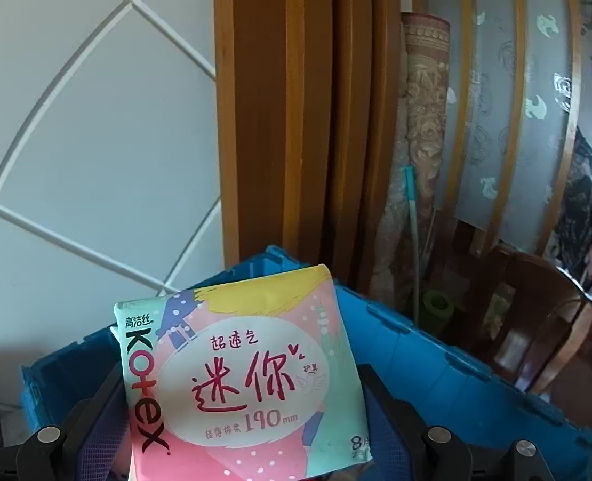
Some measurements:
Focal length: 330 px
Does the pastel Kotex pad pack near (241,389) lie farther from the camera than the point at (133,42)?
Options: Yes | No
No
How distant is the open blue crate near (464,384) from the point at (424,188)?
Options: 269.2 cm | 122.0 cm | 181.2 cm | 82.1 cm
82.1 cm
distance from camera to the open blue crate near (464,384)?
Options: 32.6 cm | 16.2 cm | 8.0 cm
32.6 cm
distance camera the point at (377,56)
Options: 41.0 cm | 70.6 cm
70.6 cm
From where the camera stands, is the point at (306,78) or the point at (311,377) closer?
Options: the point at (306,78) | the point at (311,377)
the point at (311,377)
